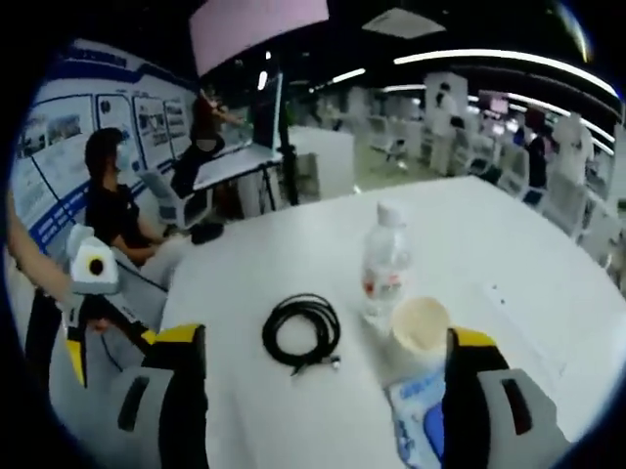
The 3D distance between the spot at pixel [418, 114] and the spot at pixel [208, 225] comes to 4.80 meters.
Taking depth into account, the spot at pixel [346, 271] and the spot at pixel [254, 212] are 1.62 meters apart.
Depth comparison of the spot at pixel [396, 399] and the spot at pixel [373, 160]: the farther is the spot at pixel [373, 160].
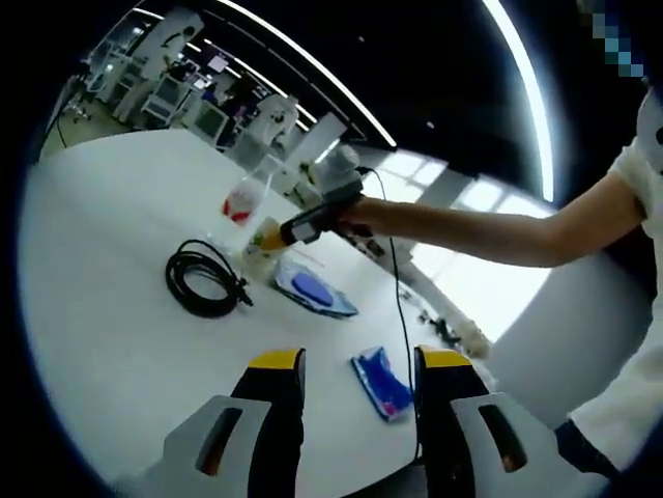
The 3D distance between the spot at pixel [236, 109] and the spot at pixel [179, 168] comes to 2.24 meters.
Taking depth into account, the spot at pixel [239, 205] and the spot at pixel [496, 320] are 2.46 meters apart.
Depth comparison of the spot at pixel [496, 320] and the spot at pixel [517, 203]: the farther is the spot at pixel [517, 203].
